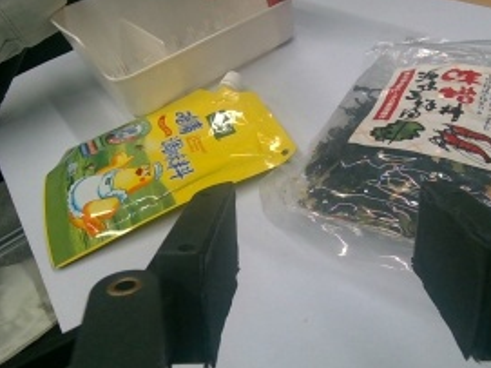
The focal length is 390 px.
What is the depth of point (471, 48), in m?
0.348
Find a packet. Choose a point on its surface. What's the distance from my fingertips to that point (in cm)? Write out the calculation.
Where the fingertips would meet: at (323, 213), depth ≈ 11.2 cm
Packet: at (209, 142), depth ≈ 33.5 cm
Forward = object depth - fingertip depth = 33.5 - 11.2 = 22.3 cm
Right of the fingertips ≈ -7.9 cm
Down from the fingertips ≈ -4.4 cm
Distance = sqrt(forward^2 + right^2 + down^2) = sqrt(22.3^2 + (-7.9)^2 + (-4.4)^2) = 24.1 cm
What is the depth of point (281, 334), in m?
0.222
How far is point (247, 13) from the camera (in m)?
0.467
